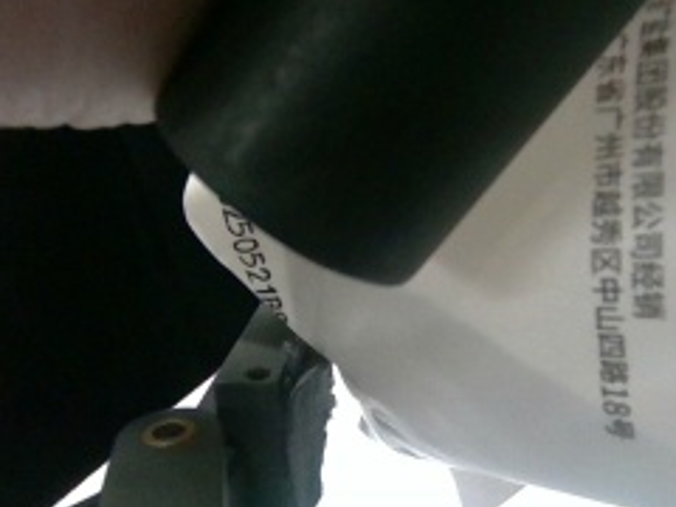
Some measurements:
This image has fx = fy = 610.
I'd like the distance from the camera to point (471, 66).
roughly 1.9 inches
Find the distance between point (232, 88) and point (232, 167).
roughly 0.3 inches
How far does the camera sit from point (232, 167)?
roughly 1.9 inches
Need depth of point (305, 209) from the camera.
roughly 2.0 inches
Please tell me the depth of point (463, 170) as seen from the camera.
roughly 2.0 inches
